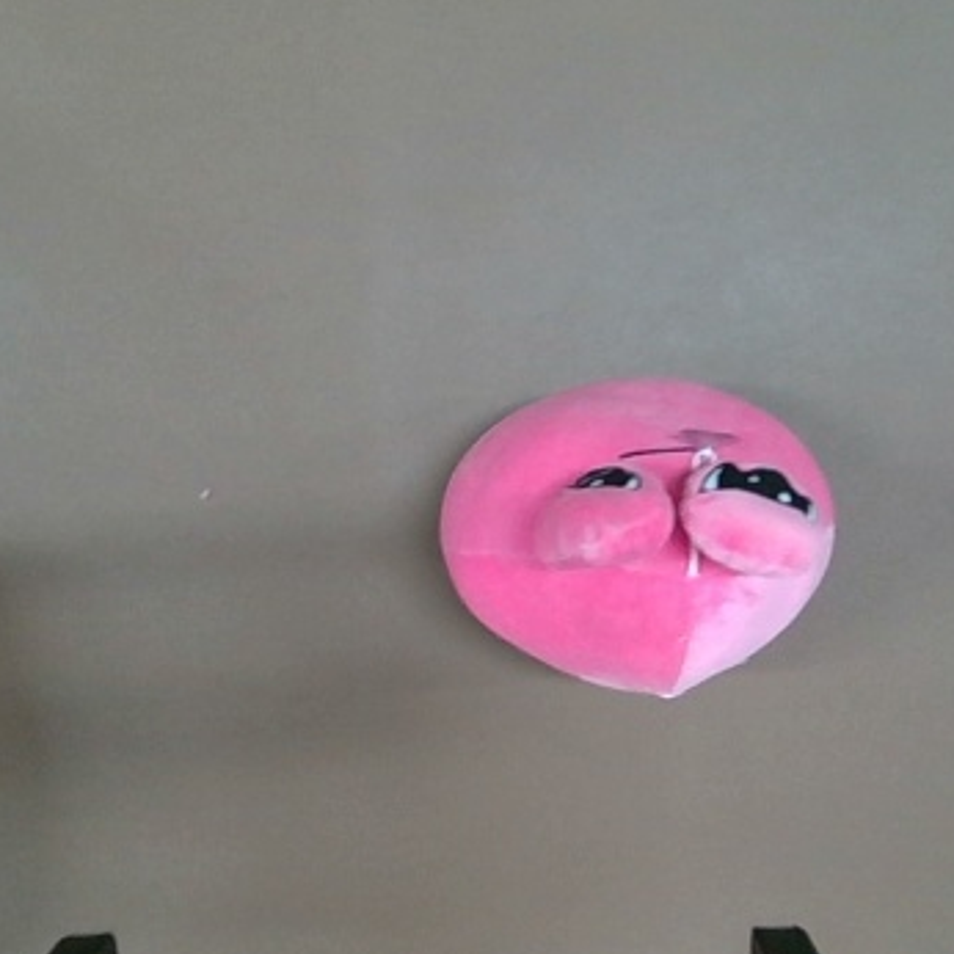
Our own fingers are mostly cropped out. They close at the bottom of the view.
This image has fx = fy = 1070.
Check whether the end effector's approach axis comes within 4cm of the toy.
no
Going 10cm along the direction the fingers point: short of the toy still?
yes
